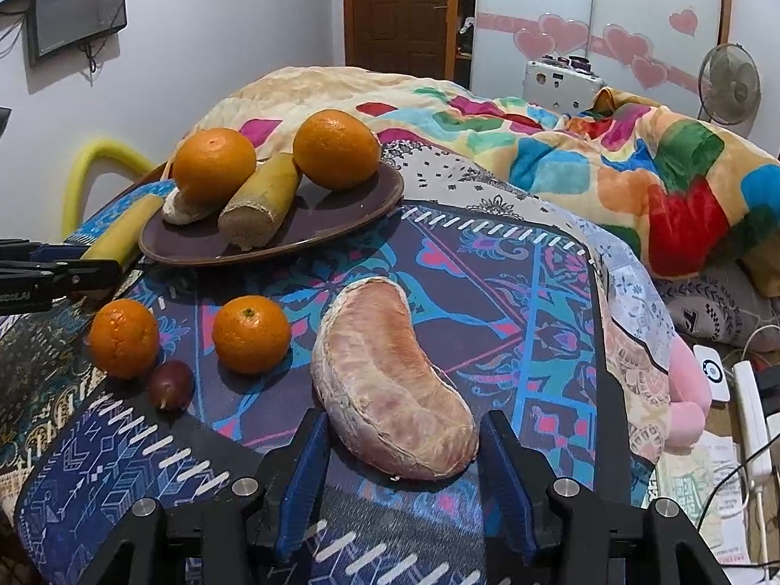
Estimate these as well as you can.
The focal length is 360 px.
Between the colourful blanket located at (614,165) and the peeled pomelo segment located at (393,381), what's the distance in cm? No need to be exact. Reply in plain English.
The actual distance between the colourful blanket located at (614,165) and the peeled pomelo segment located at (393,381) is close to 56 centimeters.
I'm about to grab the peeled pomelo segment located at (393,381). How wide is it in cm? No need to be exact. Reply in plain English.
The real width of the peeled pomelo segment located at (393,381) is roughly 4 centimeters.
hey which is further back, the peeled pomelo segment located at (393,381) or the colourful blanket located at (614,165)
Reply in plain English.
Of the peeled pomelo segment located at (393,381) and the colourful blanket located at (614,165), the one with the larger depth is the colourful blanket.
